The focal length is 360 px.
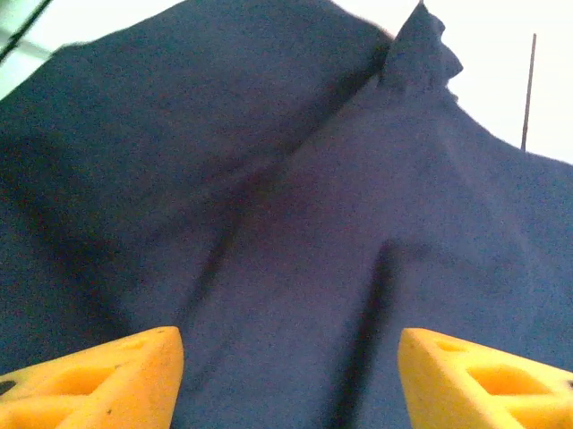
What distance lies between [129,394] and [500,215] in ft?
0.756

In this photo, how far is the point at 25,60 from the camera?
0.571 ft

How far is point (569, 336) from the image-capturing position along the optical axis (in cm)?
21.1

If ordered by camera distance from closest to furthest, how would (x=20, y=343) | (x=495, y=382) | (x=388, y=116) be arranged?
(x=495, y=382) < (x=20, y=343) < (x=388, y=116)

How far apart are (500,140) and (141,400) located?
10.25 inches

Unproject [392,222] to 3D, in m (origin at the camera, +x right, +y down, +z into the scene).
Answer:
(0.061, 0.003, 0.201)

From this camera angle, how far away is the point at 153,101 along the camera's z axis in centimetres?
18.5

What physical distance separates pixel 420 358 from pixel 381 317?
0.107m

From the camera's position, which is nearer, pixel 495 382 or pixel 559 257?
pixel 495 382

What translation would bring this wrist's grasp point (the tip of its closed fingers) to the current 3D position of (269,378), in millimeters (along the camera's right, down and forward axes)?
(-9, 40, 69)

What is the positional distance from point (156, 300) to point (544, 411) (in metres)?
0.143

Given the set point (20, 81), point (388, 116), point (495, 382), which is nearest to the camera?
point (495, 382)

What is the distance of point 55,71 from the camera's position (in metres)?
0.176

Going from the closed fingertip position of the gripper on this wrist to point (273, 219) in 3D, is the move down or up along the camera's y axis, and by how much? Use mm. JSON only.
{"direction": "up", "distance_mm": 33}

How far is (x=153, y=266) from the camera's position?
163mm

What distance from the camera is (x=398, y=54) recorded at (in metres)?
0.238

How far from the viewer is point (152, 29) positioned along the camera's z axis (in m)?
0.197

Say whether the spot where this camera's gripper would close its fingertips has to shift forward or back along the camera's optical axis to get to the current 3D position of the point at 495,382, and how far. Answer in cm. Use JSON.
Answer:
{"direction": "back", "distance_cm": 2.2}

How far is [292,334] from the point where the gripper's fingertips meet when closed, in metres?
0.080

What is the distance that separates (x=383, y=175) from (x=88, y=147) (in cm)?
15.8

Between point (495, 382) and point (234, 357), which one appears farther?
point (234, 357)

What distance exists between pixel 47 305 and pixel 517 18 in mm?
372

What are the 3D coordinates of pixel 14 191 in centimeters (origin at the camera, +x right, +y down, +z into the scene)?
(-12.0, -1.1, 15.5)

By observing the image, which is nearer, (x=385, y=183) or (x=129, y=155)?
(x=129, y=155)

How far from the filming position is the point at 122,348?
0.255 ft

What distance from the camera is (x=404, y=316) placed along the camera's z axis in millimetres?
187

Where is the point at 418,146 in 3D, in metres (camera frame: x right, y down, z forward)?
(0.084, -0.044, 0.221)
